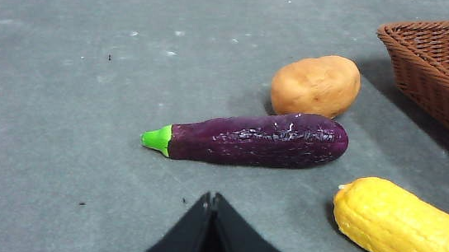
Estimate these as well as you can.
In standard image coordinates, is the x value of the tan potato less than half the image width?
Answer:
No.
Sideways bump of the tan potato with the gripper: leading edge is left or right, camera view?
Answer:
Right.
